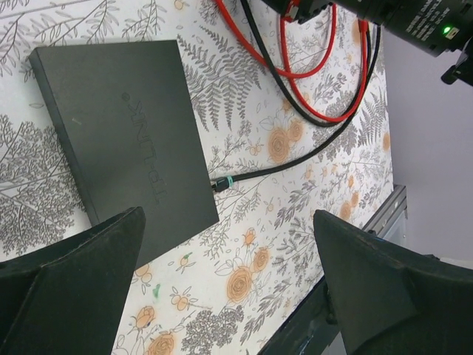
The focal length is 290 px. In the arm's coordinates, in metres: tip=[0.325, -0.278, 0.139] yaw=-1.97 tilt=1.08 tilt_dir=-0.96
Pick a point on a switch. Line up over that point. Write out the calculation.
Switch: pixel (126, 126)
Spot straight below the gripper: (142, 200)
Gap right in the image ≈ -0.012 m
Gap up in the image ≈ 0.054 m
Image right, in the arm's axes = (cos(yaw), sin(yaw)) = (cos(-1.97), sin(-1.97)) = (-0.389, -0.921)
Image up, in the arm's axes = (-sin(yaw), cos(yaw)) = (0.921, -0.389)
Move = gap right × image right + gap up × image up = -0.012 × (-0.389, -0.921) + 0.054 × (0.921, -0.389) = (0.054, -0.010) m
Goal = tip + move = (0.325, -0.278) + (0.054, -0.010) = (0.379, -0.288) m
Length of the move = √(0.054² + (-0.010)²) = 0.055 m
Lined up already (within 0.02 m)? 0.055 ≥ 0.02, so no
